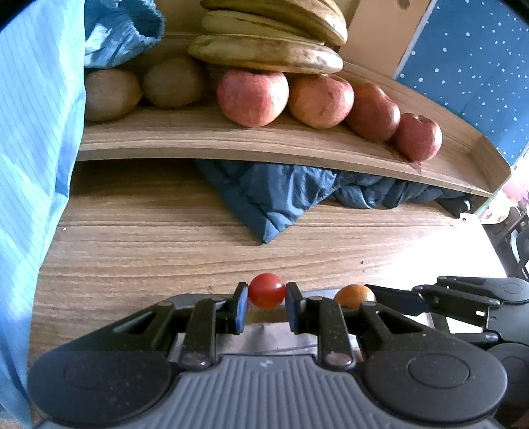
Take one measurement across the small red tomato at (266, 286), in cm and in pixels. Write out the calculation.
Physical span ≈ 2.2 cm
Edge pixels: (266, 273), (266, 309)
Apparent span = 309 − 273 = 36 px
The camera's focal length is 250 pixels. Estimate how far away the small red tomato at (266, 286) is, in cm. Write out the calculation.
Depth = focal length × physical span ÷ apparent span = 250 × 2.2 ÷ 36 = 15.3 cm
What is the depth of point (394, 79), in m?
0.258
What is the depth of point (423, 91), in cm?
26.8
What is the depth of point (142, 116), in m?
0.186
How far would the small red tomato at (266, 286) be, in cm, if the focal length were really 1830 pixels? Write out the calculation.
Depth = focal length × physical span ÷ apparent span = 1830 × 2.2 ÷ 36 = 111.8 cm
